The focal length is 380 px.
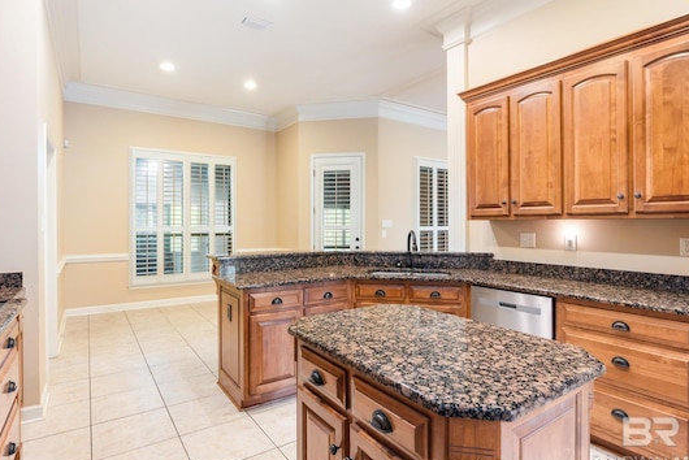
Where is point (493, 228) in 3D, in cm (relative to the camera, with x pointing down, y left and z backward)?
(-2, -131, -337)

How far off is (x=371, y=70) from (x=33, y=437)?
15.6ft

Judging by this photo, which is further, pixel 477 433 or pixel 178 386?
pixel 178 386

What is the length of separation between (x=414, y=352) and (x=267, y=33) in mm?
3672

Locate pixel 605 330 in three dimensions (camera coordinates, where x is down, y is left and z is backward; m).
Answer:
(0.56, -1.46, -2.16)

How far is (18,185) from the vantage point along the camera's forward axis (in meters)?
2.39

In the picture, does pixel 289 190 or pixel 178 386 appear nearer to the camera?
pixel 178 386

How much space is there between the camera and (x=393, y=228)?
6.33 m

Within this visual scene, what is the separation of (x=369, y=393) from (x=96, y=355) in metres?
3.75

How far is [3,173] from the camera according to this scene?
2.35m

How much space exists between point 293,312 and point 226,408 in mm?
829

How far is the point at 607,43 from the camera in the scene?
92.0 inches

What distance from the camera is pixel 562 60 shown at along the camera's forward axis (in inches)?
101

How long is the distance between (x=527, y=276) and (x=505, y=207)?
60 cm

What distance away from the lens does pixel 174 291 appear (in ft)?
19.6

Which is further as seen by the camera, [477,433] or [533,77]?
[533,77]

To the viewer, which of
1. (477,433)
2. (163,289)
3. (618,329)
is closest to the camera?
(477,433)

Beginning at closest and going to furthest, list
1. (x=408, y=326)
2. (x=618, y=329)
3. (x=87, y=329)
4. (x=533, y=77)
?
1. (x=408, y=326)
2. (x=618, y=329)
3. (x=533, y=77)
4. (x=87, y=329)

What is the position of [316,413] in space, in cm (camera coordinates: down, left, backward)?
(64, 10, -134)

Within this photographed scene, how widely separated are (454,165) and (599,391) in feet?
6.88

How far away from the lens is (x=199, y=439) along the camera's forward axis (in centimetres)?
236

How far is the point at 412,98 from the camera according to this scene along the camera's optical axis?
5.92m

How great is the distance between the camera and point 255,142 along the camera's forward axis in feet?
22.1
